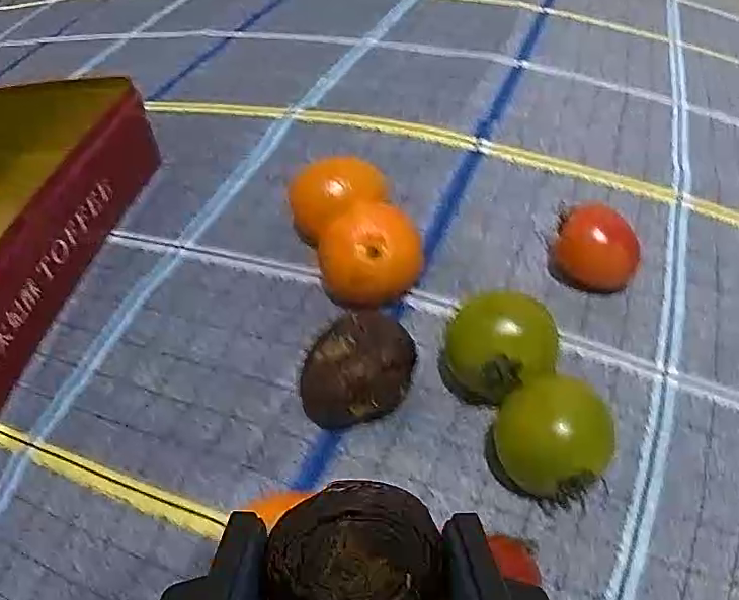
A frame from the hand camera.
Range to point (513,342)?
0.184 m

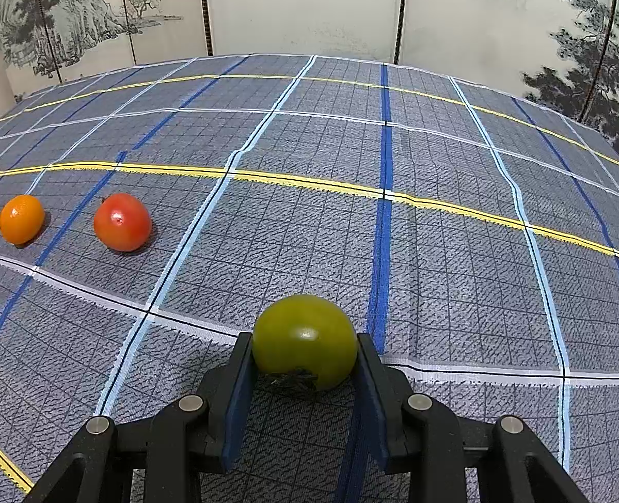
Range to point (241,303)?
0.141 m

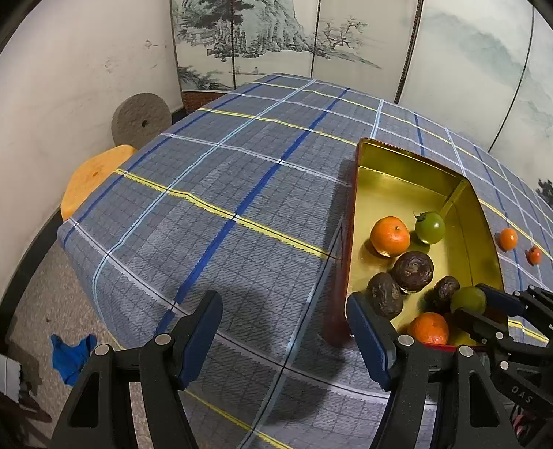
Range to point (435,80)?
0.586 m

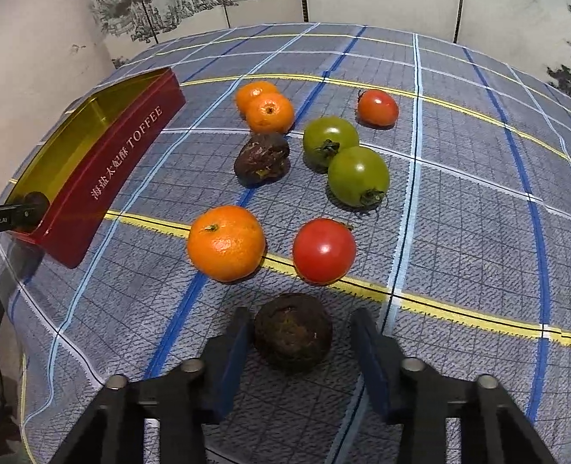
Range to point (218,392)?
0.067 m

